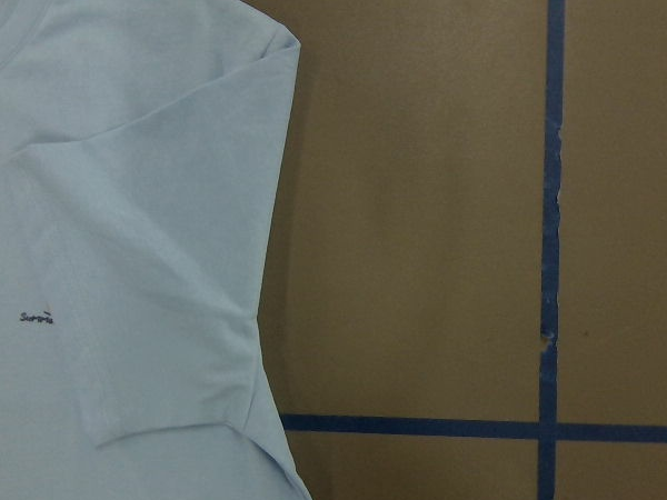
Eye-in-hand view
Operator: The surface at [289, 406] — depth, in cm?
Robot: Depth: 30.3 cm.
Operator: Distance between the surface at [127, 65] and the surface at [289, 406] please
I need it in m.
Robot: The distance is about 0.228 m.
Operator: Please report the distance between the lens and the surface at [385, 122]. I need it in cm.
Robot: Roughly 30.5 cm from the viewpoint.
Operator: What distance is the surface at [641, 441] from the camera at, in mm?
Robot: About 292 mm.
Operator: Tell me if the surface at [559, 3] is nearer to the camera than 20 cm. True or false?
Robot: false
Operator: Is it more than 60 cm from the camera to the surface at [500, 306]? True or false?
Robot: false
